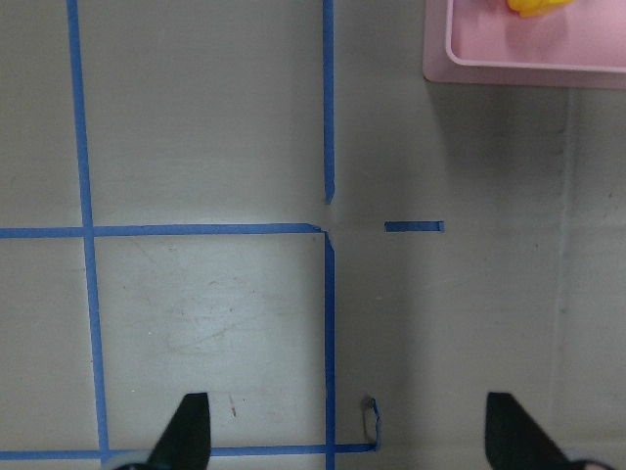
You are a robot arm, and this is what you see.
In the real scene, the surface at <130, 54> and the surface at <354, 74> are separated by 8.4 inches, point to point.
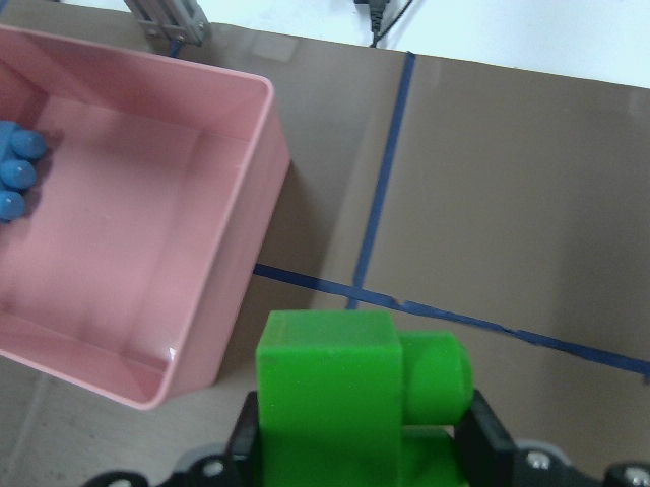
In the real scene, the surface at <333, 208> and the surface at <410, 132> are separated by 3.9 inches, point to point.
